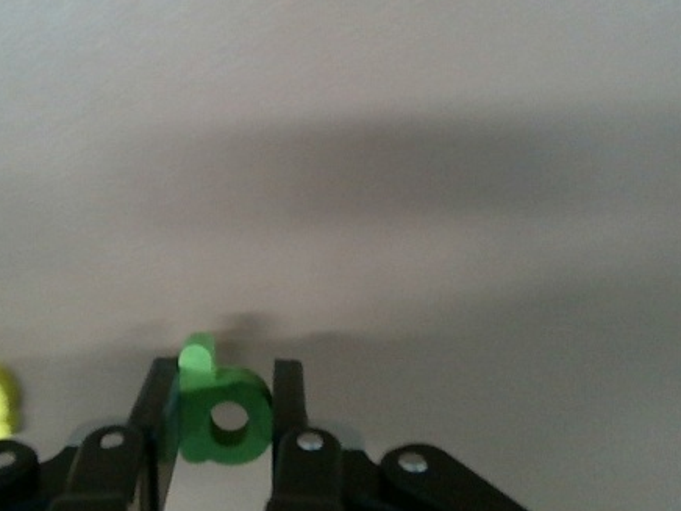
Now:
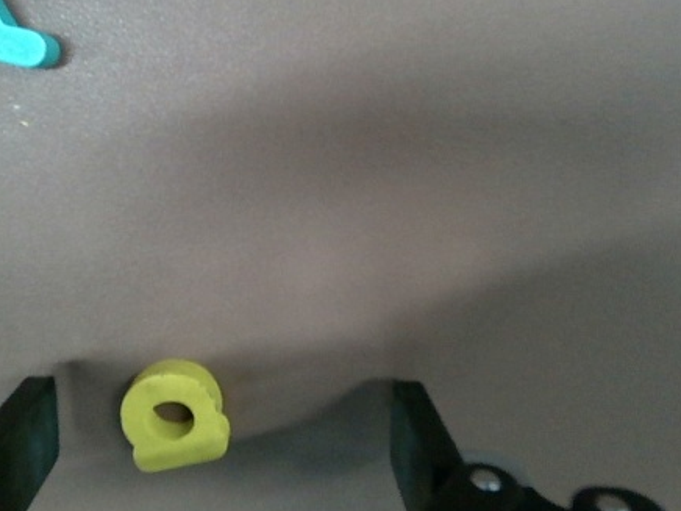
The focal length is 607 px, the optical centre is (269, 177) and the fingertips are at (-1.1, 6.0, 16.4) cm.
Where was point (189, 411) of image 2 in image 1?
out of view
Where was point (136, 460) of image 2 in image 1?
out of view
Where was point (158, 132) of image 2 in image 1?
[4, 168]
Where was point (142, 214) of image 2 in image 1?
out of view
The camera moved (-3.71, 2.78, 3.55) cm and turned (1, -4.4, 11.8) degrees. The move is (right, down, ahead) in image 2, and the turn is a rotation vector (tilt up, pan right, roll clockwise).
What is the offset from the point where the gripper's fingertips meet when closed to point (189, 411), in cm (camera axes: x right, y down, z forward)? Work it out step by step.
In image 1: out of view, so can't triangulate
Depth by eye ~ 15.4 cm
Right of the camera = (x - centre x) * depth / focal length = (189 - 269) * 15.4 / 607 = -2.0 cm
Down from the camera = (y - centre y) * depth / focal length = (411 - 177) * 15.4 / 607 = 5.9 cm
From the fingertips = (right, down, depth) - fingertips = (-2.0, 5.9, 15.4) - (-1.1, 6.0, 16.4) = (-0.9, -0.1, -1.0) cm
Between the fingers? yes
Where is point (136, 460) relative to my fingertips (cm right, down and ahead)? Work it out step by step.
In image 1: out of view, so can't triangulate
Depth by eye ~ 14.8 cm
Right of the camera = (x - centre x) * depth / focal length = (136 - 269) * 14.8 / 607 = -3.2 cm
Down from the camera = (y - centre y) * depth / focal length = (460 - 177) * 14.8 / 607 = 6.9 cm
From the fingertips = (right, down, depth) - fingertips = (-3.2, 6.9, 14.8) - (-1.1, 6.0, 16.4) = (-2.1, 0.9, -1.6) cm
Between the fingers? maybe
